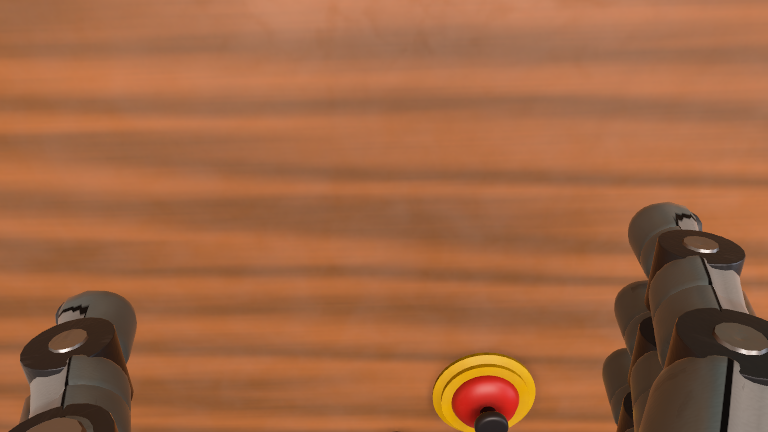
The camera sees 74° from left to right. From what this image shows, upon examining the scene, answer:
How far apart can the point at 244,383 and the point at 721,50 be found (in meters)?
0.510

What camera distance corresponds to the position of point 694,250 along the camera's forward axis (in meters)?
0.088

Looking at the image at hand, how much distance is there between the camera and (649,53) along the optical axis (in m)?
0.385

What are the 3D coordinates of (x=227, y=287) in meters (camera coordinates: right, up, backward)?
(-0.144, -0.066, -0.470)

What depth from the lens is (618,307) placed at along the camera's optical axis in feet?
0.380

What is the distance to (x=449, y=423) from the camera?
531 millimetres

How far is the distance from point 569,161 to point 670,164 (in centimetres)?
8.4

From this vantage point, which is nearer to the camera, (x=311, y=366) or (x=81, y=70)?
(x=81, y=70)

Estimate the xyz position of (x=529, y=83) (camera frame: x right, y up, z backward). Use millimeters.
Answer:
(113, 102, -394)

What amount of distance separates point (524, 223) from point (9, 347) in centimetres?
50.6

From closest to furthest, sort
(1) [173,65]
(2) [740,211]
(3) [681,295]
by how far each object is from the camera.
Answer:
(3) [681,295] → (1) [173,65] → (2) [740,211]

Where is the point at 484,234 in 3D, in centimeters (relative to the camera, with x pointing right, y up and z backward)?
(8.8, -1.6, -44.7)

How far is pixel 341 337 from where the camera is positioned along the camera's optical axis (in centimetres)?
49.2

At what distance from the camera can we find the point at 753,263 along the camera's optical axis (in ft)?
1.505

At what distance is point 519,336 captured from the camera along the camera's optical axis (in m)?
0.492

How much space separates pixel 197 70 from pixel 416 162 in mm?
185

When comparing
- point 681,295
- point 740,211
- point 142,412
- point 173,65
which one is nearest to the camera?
point 681,295

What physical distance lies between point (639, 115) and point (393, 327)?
0.923ft

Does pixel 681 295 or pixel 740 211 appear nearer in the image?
pixel 681 295

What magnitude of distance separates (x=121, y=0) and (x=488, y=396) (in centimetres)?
45.7

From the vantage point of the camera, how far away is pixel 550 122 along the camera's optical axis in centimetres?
40.7

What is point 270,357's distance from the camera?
50.2 cm

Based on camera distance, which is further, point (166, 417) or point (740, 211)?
point (166, 417)
